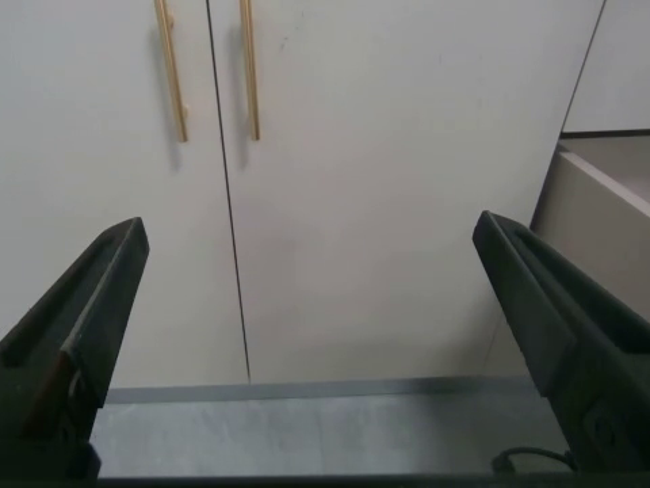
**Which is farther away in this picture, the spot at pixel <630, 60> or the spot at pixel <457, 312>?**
spot at pixel <457, 312>

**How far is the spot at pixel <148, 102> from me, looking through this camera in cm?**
46.7

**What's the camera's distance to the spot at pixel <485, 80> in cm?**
50.6

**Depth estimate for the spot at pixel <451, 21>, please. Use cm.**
46.3

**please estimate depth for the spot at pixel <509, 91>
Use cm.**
51.8

